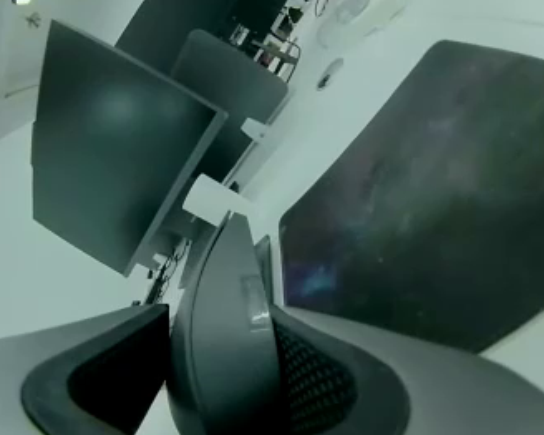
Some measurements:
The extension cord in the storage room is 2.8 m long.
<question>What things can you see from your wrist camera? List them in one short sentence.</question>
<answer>I can see a monitor with its stand, a dark mat with a space-like pattern, a white desk, some cables and parts of a gripper.</answer>
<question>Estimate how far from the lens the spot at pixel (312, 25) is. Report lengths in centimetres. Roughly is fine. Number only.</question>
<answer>64</answer>
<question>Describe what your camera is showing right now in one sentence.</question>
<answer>A tilted, green-tinted view past a gripper shows a white desk with a dark patterned mat on one side and a dark monitor on the other.</answer>
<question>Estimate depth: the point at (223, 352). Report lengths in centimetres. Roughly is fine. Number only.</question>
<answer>9</answer>
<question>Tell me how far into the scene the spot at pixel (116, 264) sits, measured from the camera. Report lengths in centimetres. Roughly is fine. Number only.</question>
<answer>57</answer>
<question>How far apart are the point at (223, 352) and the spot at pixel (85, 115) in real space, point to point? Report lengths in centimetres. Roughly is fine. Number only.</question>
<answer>42</answer>
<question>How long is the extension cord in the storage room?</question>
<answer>2.8 m long</answer>
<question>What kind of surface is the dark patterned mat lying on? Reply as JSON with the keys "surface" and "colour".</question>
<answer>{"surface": "desk or tabletop", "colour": "white"}</answer>
